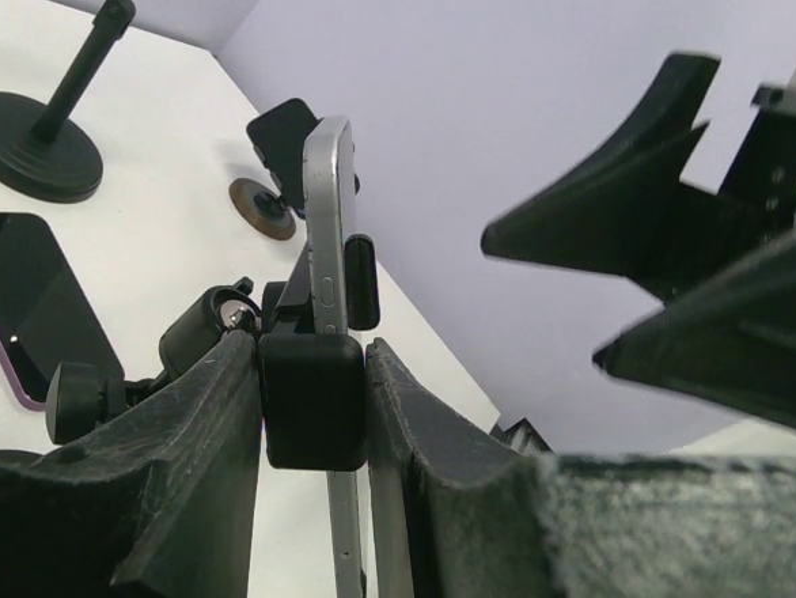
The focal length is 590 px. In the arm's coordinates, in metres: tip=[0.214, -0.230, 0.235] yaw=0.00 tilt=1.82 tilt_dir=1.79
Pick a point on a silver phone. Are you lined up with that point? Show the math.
Silver phone: at (330, 177)
Spot straight below the gripper: (314, 343)
Offset right in the image: about -0.026 m (measured parallel to the ground, though from here the point appears right of the landing spot)
Offset up in the image: about 0.000 m
Image right, in the arm's axes = (cos(yaw), sin(yaw)) = (cos(0.00), sin(0.00)) = (1.000, 0.000)
Image up, in the arm's axes = (-sin(yaw), cos(yaw)) = (0.000, 1.000)
Move = offset right * image right + offset up * image up = -0.026 * (1.000, 0.000) + 0.000 * (0.000, 1.000) = (-0.026, 0.000) m
New position = tip + move = (0.214, -0.230) + (-0.026, 0.000) = (0.188, -0.230) m
Length of the move = sqrt((-0.026)^2 + 0.000^2) = 0.026 m
Lined up (within 0.02 m)? 0.026 >= 0.02, so no
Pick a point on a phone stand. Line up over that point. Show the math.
Phone stand: at (22, 139)
Spot straight below the gripper: (314, 343)
Offset right in the image: about -0.149 m
Offset up in the image: about 0.325 m
Image right, in the arm's axes = (cos(yaw), sin(yaw)) = (cos(0.00), sin(0.00)) = (1.000, 0.000)
Image up, in the arm's axes = (-sin(yaw), cos(yaw)) = (0.000, 1.000)
Move = offset right * image right + offset up * image up = -0.149 * (1.000, 0.000) + 0.325 * (0.000, 1.000) = (-0.149, 0.325) m
New position = tip + move = (0.214, -0.230) + (-0.149, 0.325) = (0.065, 0.095) m
Length of the move = sqrt((-0.149)^2 + 0.325^2) = 0.358 m
Lined up before moving (within 0.02 m)? 0.358 >= 0.02, so no
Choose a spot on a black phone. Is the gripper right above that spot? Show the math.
Black phone: at (38, 318)
Spot straight below the gripper: (314, 343)
Offset right in the image: about -0.060 m
Offset up in the image: about 0.180 m
Image right, in the arm's axes = (cos(yaw), sin(yaw)) = (cos(0.00), sin(0.00)) = (1.000, 0.000)
Image up, in the arm's axes = (-sin(yaw), cos(yaw)) = (0.000, 1.000)
Move = offset right * image right + offset up * image up = -0.060 * (1.000, 0.000) + 0.180 * (0.000, 1.000) = (-0.060, 0.180) m
New position = tip + move = (0.214, -0.230) + (-0.060, 0.180) = (0.154, -0.050) m
Length of the move = sqrt((-0.060)^2 + 0.180^2) = 0.190 m
Lined up (within 0.02 m)? 0.190 >= 0.02, so no
